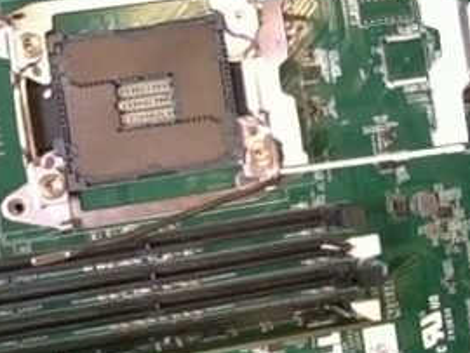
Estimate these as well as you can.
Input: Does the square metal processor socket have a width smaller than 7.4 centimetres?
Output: Yes.
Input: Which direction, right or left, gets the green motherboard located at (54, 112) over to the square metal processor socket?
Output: right
